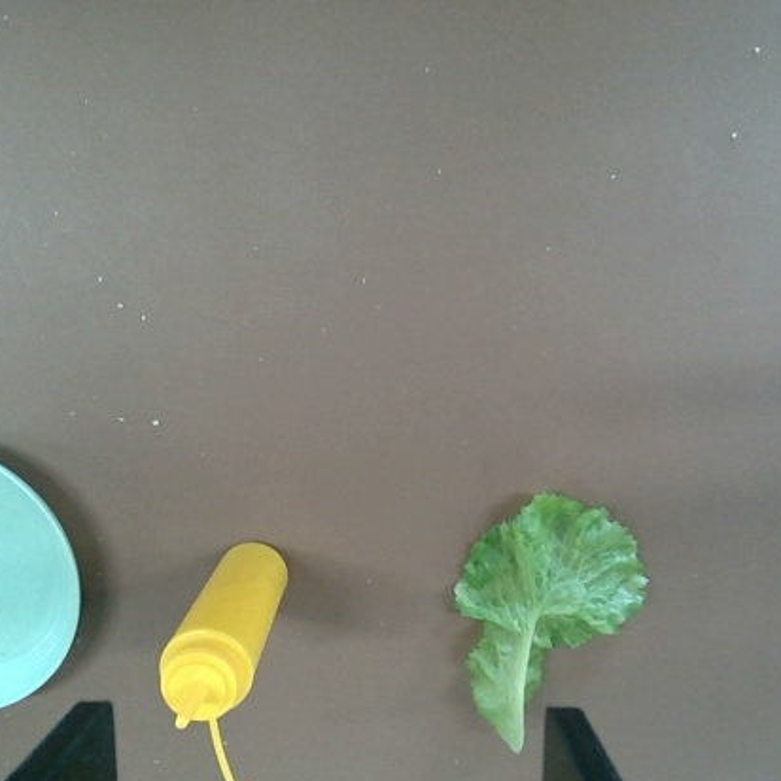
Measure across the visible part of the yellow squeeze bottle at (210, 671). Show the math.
Physical size ≈ 4.5 cm
Opposite edges: (161, 663), (253, 678)
Size in the image = √((253 − 161)² + (678 − 663)²) = 93 px
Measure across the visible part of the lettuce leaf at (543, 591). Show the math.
Physical size ≈ 14.2 cm
Opposite edges: (471, 678), (608, 515)
Size in the image = √((608 − 471)² + (678 − 515)²) = 213 px
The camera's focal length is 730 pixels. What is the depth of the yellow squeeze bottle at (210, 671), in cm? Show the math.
Depth = focal length × physical size ÷ size in the image = 730 × 4.5 ÷ 93 = 35.3 cm
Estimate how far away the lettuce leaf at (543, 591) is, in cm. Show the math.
Depth = focal length × physical size ÷ size in the image = 730 × 14.2 ÷ 213 = 48.7 cm
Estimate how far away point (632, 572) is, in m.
0.486
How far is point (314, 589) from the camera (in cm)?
50.3
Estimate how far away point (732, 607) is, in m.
0.496
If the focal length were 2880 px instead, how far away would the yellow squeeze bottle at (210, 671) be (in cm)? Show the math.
Depth = focal length × physical size ÷ size in the image = 2880 × 4.5 ÷ 93 = 139.4 cm
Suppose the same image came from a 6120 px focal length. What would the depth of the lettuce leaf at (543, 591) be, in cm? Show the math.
Depth = focal length × physical size ÷ size in the image = 6120 × 14.2 ÷ 213 = 408.0 cm
